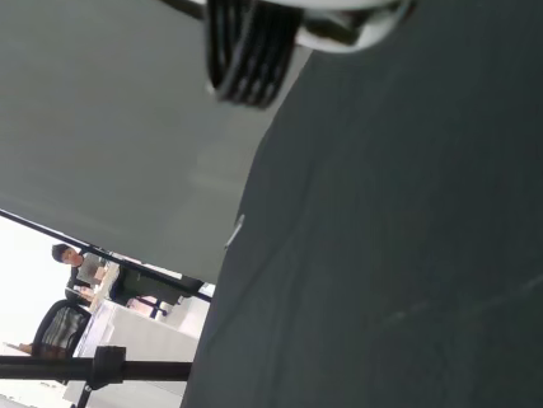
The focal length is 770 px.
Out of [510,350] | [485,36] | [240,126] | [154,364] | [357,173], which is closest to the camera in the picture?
[510,350]

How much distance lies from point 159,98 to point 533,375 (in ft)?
5.275

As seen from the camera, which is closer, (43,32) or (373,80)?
(373,80)

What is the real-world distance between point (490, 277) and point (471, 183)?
0.191 feet

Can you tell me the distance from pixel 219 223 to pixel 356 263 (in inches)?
71.09

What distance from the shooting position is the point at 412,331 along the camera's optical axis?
30.3cm

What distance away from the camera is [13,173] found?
2.118 m

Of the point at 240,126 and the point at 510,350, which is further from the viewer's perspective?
the point at 240,126

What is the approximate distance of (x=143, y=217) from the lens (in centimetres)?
222.7

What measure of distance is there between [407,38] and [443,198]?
0.199m

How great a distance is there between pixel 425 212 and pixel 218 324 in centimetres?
38.6

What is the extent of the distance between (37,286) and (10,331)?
53.3cm

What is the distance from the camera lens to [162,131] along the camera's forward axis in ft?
6.127

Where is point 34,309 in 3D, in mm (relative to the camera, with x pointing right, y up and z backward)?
(-2476, -1108, -8035)

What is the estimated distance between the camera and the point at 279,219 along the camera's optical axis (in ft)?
2.105

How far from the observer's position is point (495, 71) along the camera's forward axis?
0.341 metres

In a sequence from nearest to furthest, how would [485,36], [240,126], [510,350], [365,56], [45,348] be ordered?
[510,350] < [485,36] < [365,56] < [240,126] < [45,348]

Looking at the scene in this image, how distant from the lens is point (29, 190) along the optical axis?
2.178m

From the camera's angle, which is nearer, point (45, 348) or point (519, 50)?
point (519, 50)

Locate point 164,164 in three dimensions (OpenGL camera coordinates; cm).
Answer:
(-27.4, 10.1, -198.4)

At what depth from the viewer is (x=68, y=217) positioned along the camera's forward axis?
228.2 centimetres

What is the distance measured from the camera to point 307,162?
63.6 cm

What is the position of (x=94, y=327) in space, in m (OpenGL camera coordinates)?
(-0.653, -0.457, -2.838)
